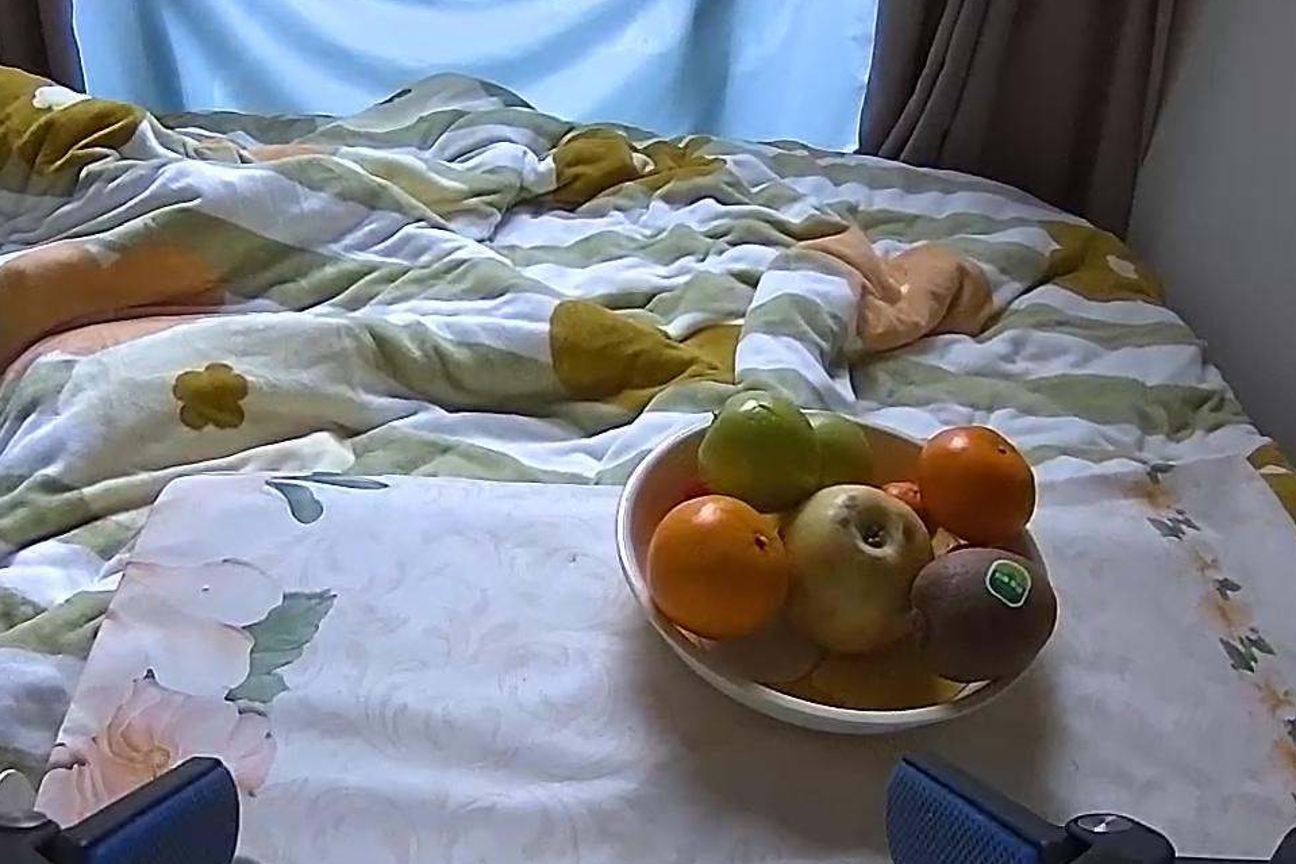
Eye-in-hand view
The big orange at 712,571: how wide (centimetres)? Round it.

5

Taking depth into account, what's the distance between the kiwi at 983,607 and the big orange at 712,571 (centimetres)? Round it.

10

Please report the distance between the lens and the big orange at 712,571. [centimetres] Round it.

37

From the camera, how far is the kiwi at 983,607 (centimetres)? Round it.

35

